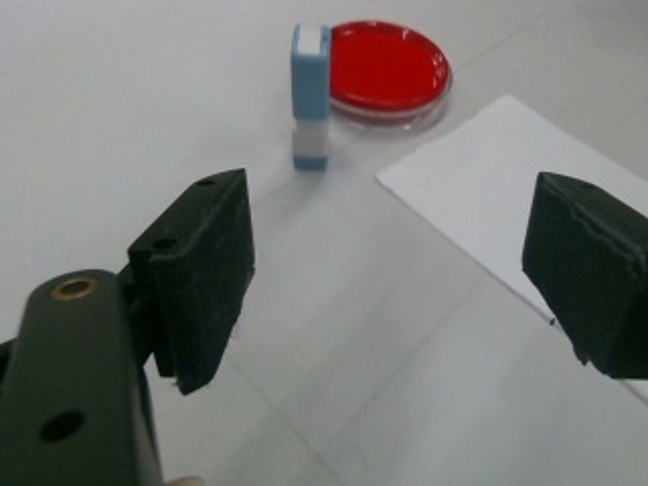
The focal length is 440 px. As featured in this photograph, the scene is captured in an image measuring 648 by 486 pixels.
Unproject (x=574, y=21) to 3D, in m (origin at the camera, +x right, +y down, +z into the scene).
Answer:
(0.176, -0.156, 0.293)

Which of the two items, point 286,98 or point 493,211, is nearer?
point 493,211

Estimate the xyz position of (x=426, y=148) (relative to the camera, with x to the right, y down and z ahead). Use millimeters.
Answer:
(51, -47, 216)

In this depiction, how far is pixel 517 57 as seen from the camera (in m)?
0.265

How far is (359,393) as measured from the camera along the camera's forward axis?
0.492ft

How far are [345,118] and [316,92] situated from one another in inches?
2.18

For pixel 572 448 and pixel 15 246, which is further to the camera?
pixel 15 246

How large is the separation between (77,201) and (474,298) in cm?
16.8

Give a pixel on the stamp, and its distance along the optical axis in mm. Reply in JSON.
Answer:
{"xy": [308, 96], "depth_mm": 171}

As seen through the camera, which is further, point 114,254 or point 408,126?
point 408,126

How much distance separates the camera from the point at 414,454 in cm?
13.9

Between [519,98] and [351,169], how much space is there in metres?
0.115

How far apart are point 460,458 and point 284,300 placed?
0.082 metres

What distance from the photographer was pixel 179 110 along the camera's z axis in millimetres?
224

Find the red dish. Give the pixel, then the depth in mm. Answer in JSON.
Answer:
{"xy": [389, 67], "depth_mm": 232}

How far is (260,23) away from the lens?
270mm

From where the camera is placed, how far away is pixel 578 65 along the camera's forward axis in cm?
26.4

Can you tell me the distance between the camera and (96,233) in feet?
0.599

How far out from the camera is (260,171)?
204mm
